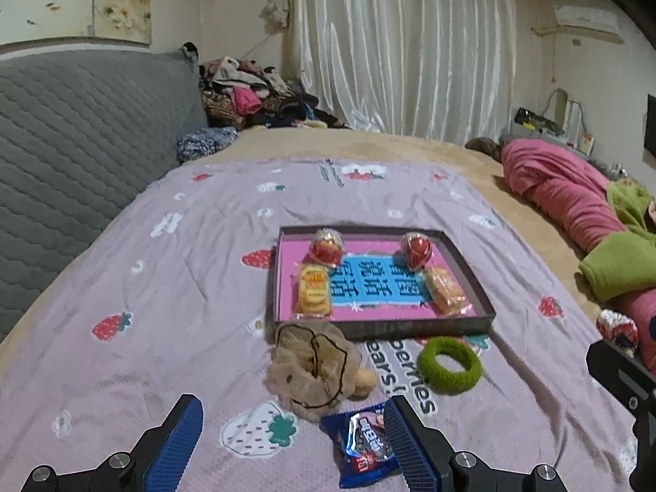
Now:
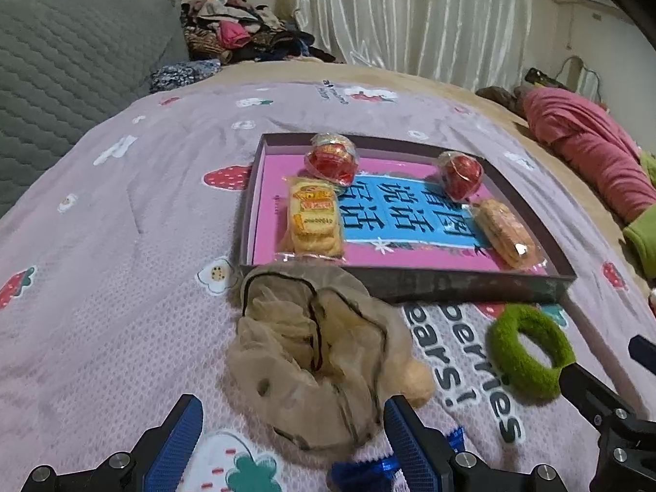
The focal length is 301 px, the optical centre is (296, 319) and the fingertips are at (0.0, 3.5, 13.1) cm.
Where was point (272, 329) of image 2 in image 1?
[293, 353]
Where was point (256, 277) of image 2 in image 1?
[284, 327]
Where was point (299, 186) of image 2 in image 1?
[305, 271]
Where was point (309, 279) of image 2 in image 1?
[312, 328]
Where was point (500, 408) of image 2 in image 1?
[421, 395]
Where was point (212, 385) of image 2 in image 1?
[260, 381]
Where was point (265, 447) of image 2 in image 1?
[288, 410]
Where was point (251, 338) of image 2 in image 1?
[282, 357]
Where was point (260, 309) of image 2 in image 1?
[287, 343]
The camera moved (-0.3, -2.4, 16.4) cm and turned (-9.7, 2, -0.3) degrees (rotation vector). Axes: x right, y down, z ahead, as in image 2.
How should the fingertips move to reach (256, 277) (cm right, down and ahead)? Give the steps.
Same point in image 1: (284, 327)
Lens distortion: too large to triangulate
Depth ~ 17.2 cm
Right of the camera = (x - centre x) * depth / focal length = (256 - 296) * 17.2 / 301 = -2.3 cm
Down from the camera = (y - centre y) * depth / focal length = (277 - 319) * 17.2 / 301 = -2.4 cm
From the fingertips = (right, down, depth) - fingertips = (-2.3, -2.4, 17.2) - (0.0, 3.5, 13.1) = (-2.3, -5.9, 4.1) cm
Between the fingers? no
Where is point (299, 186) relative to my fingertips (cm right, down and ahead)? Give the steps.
Same point in image 1: (305, 271)
Lens distortion: too large to triangulate
Depth ~ 24.3 cm
Right of the camera ~ 0.3 cm
Down from the camera ~ -11.5 cm
From the fingertips = (right, down, depth) - fingertips = (0.3, -11.5, 24.3) - (0.0, 3.5, 13.1) = (0.3, -15.0, 11.2) cm
Between the fingers? no
